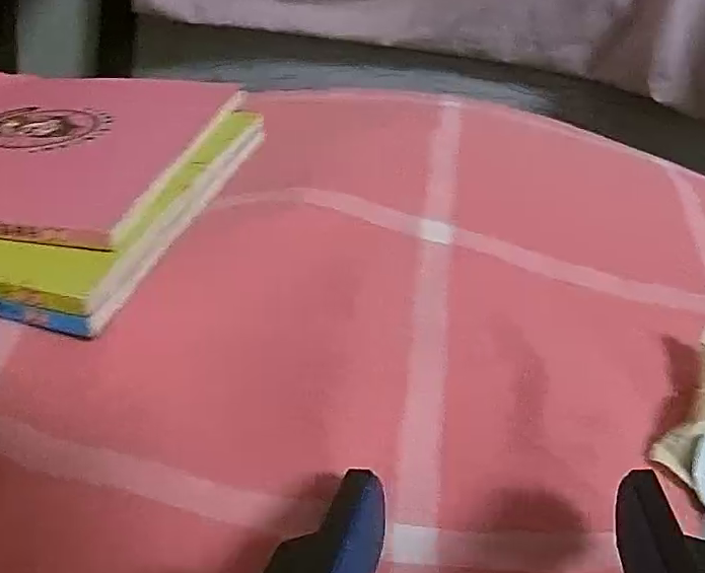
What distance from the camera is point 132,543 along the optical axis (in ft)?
0.36

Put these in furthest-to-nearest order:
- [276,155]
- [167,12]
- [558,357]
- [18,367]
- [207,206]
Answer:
1. [167,12]
2. [276,155]
3. [207,206]
4. [558,357]
5. [18,367]

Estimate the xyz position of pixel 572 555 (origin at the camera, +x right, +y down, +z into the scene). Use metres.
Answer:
(0.046, 0.059, 0.120)

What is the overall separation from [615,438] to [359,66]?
36.58 inches

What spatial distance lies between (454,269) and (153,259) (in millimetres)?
88

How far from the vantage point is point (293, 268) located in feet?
0.57

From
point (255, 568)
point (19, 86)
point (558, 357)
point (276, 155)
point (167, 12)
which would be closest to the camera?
point (255, 568)

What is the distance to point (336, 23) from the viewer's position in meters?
0.91

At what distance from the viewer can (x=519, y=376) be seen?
0.16 meters

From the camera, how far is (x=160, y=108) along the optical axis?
0.751 ft

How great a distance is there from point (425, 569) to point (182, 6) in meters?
0.96

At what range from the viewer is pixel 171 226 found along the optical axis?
0.18 m

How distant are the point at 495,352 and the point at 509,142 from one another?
119 millimetres

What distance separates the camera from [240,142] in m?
0.23

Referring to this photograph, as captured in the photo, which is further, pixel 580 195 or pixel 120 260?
pixel 580 195

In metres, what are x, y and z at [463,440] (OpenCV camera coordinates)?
(0.025, 0.036, 0.140)

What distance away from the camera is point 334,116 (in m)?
0.26

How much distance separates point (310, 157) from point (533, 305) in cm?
9.6

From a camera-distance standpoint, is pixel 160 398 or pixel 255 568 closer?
pixel 255 568

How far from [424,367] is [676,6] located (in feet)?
2.70

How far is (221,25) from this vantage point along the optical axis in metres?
0.93

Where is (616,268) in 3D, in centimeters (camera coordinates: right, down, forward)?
(8.9, -0.7, 19.9)

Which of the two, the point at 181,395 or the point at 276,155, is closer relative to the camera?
the point at 181,395
